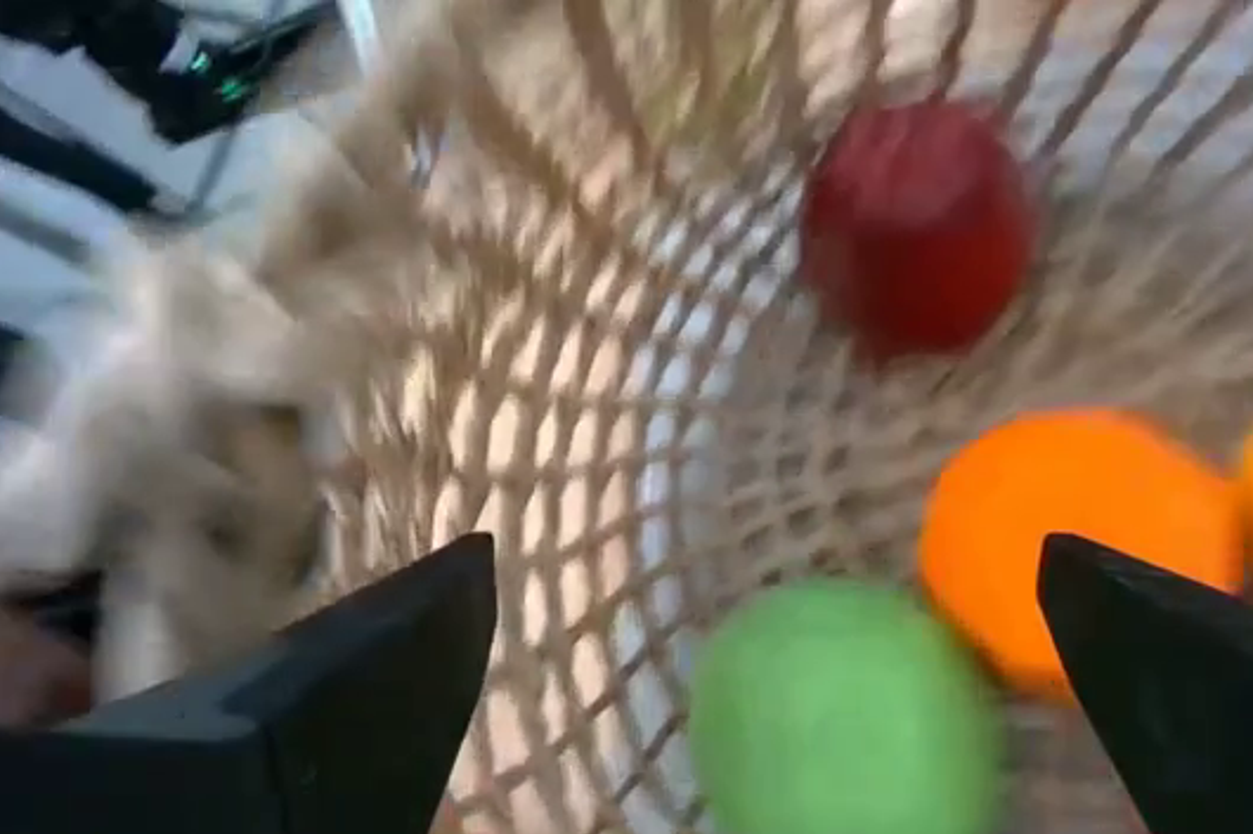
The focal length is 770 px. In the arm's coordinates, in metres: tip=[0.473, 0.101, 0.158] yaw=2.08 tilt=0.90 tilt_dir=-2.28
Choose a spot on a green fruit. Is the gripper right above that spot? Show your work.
Green fruit: pixel (842, 724)
Where the gripper would land: (897, 659)
Gap right in the picture ≈ -0.012 m
Gap up in the picture ≈ -0.014 m
Picture right, in the arm's axes = (cos(yaw), sin(yaw)) = (cos(2.08), sin(2.08)) = (-0.487, 0.873)
Picture up, in the arm's axes = (-sin(yaw), cos(yaw)) = (-0.873, -0.487)
Move = gap right × picture right + gap up × picture up = -0.012 × (-0.487, 0.873) + (-0.014) × (-0.873, -0.487) = (0.018, -0.004) m
Target = tip + move = (0.473, 0.101) + (0.018, -0.004) = (0.491, 0.097) m
Distance to move = √(0.018² + (-0.004)²) = 0.018 m
Lined up (within 0.02 m)? 0.018 < 0.02, so yes
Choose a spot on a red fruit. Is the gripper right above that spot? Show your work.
Red fruit: pixel (916, 225)
Where the gripper would land: (897, 659)
Gap right in the picture ≈ 0.020 m
Gap up in the picture ≈ 0.115 m
Picture right, in the arm's axes = (cos(yaw), sin(yaw)) = (cos(2.08), sin(2.08)) = (-0.487, 0.873)
Picture up, in the arm's axes = (-sin(yaw), cos(yaw)) = (-0.873, -0.487)
Move = gap right × picture right + gap up × picture up = 0.020 × (-0.487, 0.873) + 0.115 × (-0.873, -0.487) = (-0.110, -0.039) m
Target = tip + move = (0.473, 0.101) + (-0.110, -0.039) = (0.363, 0.062) m
Distance to move = √((-0.110)² + (-0.039)²) = 0.117 m
Lined up (within 0.02 m)? 0.117 ≥ 0.02, so no
